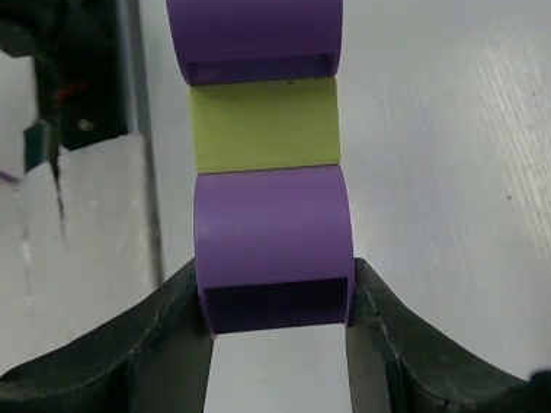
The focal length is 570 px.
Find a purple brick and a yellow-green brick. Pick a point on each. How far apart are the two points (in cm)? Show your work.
Purple brick: at (240, 26), depth ≈ 10.7 cm
Yellow-green brick: at (259, 124), depth ≈ 12.3 cm
Gap across the image ≈ 1.6 cm
Depth gap = 12.3 - 10.7 = 1.6 cm
Total distance = √(gap across the image² + depth gap²) = √(1.6² + 1.6²) = 2.3 cm
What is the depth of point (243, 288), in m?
0.119
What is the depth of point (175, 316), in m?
0.101
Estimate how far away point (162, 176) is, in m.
0.506
